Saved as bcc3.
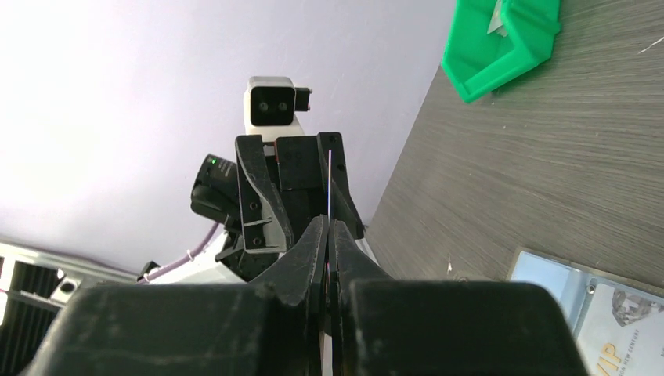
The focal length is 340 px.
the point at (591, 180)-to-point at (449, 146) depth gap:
24.5 cm
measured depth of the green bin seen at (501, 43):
48.1 cm
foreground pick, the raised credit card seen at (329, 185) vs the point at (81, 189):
the raised credit card seen at (329, 185)
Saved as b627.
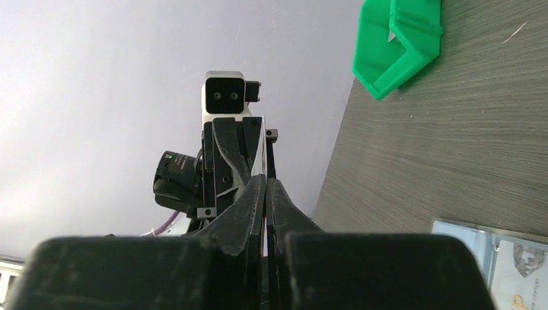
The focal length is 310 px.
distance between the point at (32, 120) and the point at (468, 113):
87.1 cm
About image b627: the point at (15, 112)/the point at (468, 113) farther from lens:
the point at (15, 112)
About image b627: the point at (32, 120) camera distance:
70.7 cm
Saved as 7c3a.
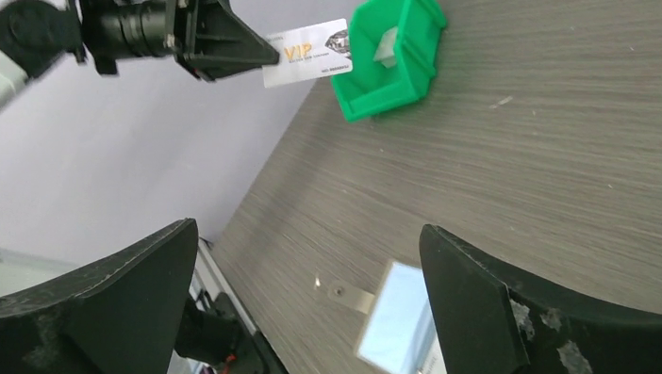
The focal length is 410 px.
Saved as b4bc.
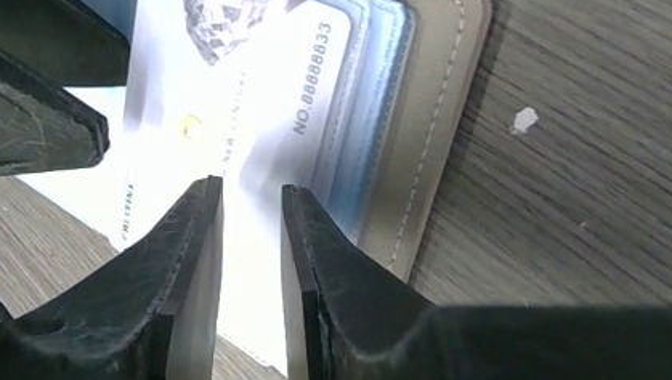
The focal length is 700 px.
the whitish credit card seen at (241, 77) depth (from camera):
15.1 cm
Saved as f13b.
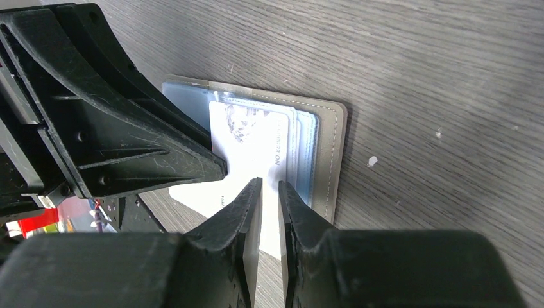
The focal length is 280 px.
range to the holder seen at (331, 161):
13.4 cm
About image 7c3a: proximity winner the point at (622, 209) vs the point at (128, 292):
the point at (128, 292)
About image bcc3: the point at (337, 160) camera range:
30.1 cm
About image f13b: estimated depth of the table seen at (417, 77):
10.6 cm
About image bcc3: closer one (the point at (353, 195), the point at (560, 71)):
the point at (560, 71)
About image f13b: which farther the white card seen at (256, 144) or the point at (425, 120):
the white card seen at (256, 144)
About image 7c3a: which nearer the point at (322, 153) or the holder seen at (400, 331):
the holder seen at (400, 331)
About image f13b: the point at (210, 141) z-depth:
17.6 cm
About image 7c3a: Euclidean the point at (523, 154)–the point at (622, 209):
9.9 cm
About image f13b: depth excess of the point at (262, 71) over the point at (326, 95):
2.4 cm
